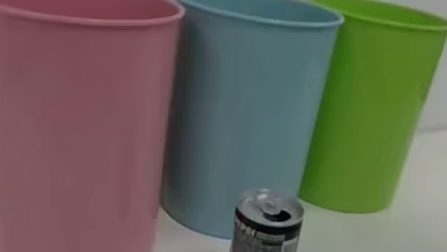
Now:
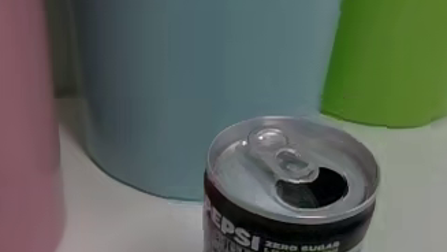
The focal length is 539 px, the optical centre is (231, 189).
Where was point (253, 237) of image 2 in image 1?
[252, 230]
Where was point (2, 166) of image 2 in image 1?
[142, 202]
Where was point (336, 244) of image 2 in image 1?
[284, 236]
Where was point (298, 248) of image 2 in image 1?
[269, 235]
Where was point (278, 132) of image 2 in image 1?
[266, 195]
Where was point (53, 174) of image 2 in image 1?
[157, 212]
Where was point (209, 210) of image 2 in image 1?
[236, 221]
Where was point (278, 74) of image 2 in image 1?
[273, 173]
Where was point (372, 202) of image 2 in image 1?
[298, 222]
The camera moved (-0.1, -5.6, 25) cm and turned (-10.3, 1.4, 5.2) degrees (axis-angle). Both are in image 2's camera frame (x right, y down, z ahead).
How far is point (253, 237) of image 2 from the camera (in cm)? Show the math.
Match in image 1: (252, 230)
Lens distortion: small
With the camera's turn undone = (252, 230) rotated by (10.3, -1.4, -5.2) degrees = (238, 131)
Parallax in y = 131 - 237 = -106 px
Pixels from centre = 131 - 189 = -58 px
Depth = (focal length * move down - pixels from centre * move ahead) / parallax = (539 * (-5.6) - (-58) * 25) / (-106) = (-3018.4 - (-1450)) / (-106) = -1568.4 / (-106) = 14.8 cm
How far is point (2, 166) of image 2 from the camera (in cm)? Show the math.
Match in image 1: (142, 202)
Lens distortion: small
With the camera's turn undone = (142, 202) rotated by (10.3, -1.4, -5.2) degrees = (125, 113)
Parallax in x = 125 - 2 = 123 px
Pixels from centre = 125 - 231 = -106 px
Depth = (focal length * move right - pixels from centre * move ahead) / parallax = (539 * (-0.1) - (-106) * 25) / 123 = (-53.9 - (-2650)) / 123 = 2596.1 / 123 = 21.1 cm
